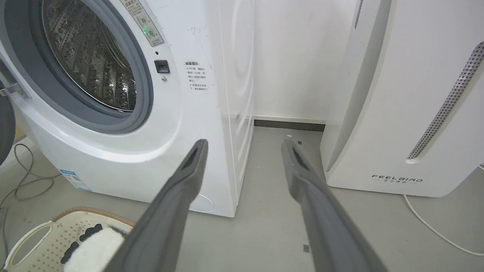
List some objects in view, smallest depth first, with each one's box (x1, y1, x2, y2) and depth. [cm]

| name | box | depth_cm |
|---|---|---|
| white fluffy cloth | [64, 228, 124, 272] | 40.4 |
| white air purifier | [321, 0, 484, 197] | 41.9 |
| beige laundry basket | [4, 207, 135, 272] | 48.0 |
| white washing machine | [0, 0, 254, 217] | 56.3 |

